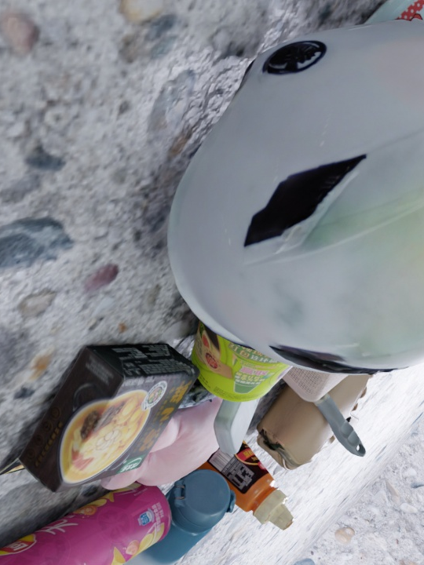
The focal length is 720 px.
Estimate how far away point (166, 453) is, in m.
0.666
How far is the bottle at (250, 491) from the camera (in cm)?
80.2
